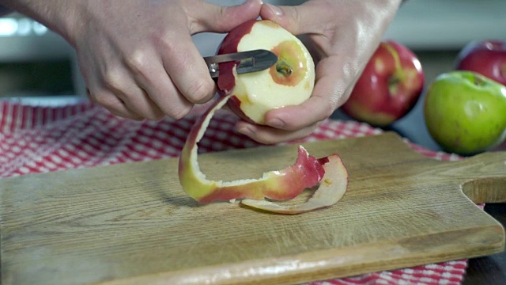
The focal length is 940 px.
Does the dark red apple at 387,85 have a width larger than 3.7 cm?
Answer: yes
